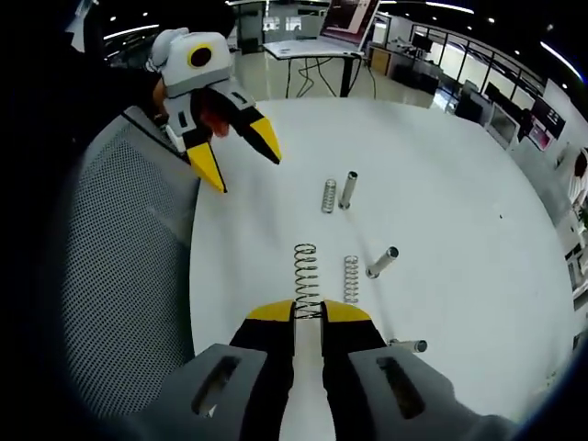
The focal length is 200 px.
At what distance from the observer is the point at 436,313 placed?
0.17 m

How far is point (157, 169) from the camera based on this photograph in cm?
21.7

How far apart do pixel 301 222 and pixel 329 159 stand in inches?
5.46

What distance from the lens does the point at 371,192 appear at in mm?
282

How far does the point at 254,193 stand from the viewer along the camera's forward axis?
0.27 metres

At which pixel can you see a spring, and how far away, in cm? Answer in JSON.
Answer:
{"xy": [305, 274], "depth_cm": 20.8}

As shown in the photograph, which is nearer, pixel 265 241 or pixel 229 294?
pixel 229 294

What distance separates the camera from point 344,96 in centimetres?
71.7

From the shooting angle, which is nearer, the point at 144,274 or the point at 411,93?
the point at 144,274

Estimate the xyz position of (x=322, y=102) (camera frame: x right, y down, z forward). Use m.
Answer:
(0.059, -0.318, 0.472)

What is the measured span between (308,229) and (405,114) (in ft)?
1.68

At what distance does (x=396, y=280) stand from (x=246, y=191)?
23.5 cm

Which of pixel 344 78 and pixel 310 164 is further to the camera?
pixel 344 78

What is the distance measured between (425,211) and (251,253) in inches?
10.41

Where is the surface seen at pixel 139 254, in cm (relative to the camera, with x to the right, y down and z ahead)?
(-18.5, 4.2, 16.1)

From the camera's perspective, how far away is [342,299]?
7.54 inches

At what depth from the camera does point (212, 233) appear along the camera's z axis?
23.4 centimetres

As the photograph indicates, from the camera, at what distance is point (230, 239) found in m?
0.23
